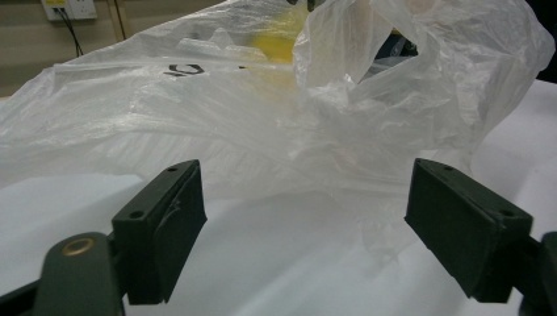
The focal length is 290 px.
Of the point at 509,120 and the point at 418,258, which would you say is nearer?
the point at 418,258

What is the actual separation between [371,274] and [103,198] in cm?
21.1

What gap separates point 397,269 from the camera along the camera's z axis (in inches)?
7.32

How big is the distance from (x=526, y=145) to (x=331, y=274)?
281 mm

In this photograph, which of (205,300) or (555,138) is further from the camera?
(555,138)

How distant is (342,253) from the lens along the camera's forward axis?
0.637 feet

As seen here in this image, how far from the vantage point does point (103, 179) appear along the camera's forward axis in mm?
246

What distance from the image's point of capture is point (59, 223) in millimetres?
207

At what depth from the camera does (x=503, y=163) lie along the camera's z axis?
0.28 meters

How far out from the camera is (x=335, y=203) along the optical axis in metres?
0.23

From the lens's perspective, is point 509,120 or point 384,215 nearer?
point 384,215

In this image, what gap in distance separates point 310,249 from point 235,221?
2.33 inches

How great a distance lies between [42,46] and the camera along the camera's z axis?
1.16 meters

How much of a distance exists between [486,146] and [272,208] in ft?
0.81

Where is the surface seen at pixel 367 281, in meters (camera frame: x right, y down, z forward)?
(0.057, 0.078, 0.178)

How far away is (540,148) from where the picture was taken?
0.991ft

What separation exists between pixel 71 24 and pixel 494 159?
1526 mm

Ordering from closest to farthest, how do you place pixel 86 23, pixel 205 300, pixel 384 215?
pixel 205 300, pixel 384 215, pixel 86 23

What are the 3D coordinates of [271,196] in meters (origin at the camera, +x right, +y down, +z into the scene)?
(-0.005, 0.032, 0.235)

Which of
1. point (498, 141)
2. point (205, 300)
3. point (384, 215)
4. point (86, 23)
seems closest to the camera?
point (205, 300)

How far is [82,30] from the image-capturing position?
1.22 metres

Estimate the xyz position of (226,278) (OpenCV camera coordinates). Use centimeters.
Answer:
(-3.1, 7.5, 17.7)

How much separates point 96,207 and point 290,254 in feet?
0.51
